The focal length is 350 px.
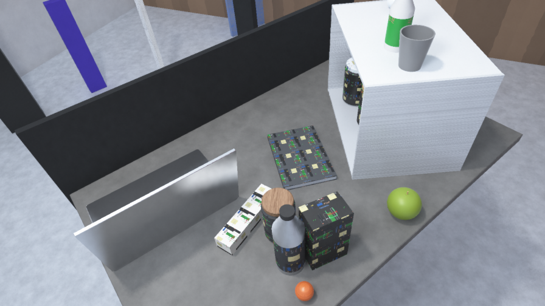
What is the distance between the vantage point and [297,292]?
736 millimetres

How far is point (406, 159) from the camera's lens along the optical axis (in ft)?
3.043

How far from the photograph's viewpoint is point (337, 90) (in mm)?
1256

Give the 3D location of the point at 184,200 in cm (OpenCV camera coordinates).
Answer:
(-19.8, 10.8, 79.4)

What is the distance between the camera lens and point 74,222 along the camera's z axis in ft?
6.759

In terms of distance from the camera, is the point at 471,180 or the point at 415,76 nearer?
the point at 415,76

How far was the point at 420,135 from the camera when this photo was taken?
2.849 feet

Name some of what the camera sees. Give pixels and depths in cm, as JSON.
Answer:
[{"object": "box", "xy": [241, 223], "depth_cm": 85.3}, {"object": "book", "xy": [300, 158], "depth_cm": 102.6}, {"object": "bottle", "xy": [289, 241], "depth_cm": 69.2}]

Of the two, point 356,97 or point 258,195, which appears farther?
point 356,97

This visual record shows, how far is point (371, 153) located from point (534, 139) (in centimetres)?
197.6

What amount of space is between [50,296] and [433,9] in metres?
2.061

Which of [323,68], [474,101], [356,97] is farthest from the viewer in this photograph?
[323,68]

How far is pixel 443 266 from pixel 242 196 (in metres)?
1.264

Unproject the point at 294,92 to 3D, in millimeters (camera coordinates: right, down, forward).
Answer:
(78, -220, 1279)

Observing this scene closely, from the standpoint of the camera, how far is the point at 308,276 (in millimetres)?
790

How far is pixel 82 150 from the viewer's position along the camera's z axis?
0.962m

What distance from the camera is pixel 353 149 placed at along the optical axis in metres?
1.048

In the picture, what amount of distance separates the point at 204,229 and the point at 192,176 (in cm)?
21.1
